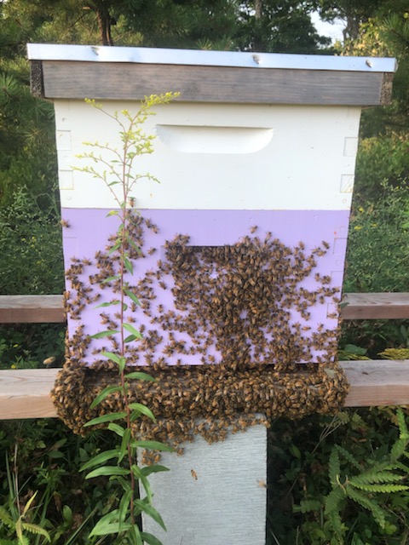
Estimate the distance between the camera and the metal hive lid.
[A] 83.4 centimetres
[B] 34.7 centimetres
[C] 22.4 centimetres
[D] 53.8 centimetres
A
